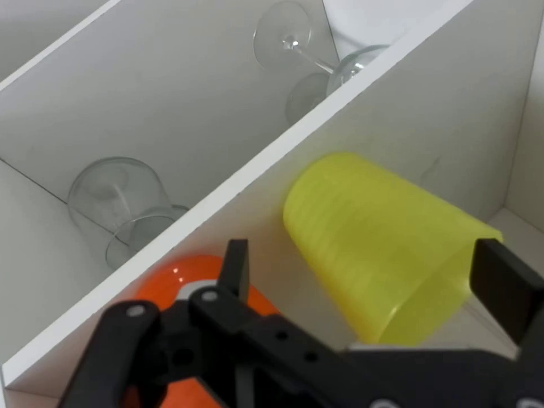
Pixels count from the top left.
What's nearer the camera in this picture, the surface at (229, 234) or the yellow cup at (370, 237)?
=> yellow cup at (370, 237)
Depth ordering question: the surface at (440, 162) in front of the surface at (399, 126) relative to the camera? (Y/N)
=> N.
which one closer to camera, the surface at (226, 124) or the surface at (39, 195)?
=> surface at (39, 195)
Seen from the camera, which is farther off, the surface at (127, 98) or the surface at (242, 382)?
=> surface at (127, 98)
How far is the yellow cup at (370, 237) away from the surface at (39, 195)? In m, please. Digits only.
=> 0.334
How far from the surface at (440, 162) is the surface at (226, 124)? In m, please. Digits only.
=> 0.268
How distant is the surface at (229, 234) from the surface at (127, 98)? In m, please. Digits only.
=> 0.257
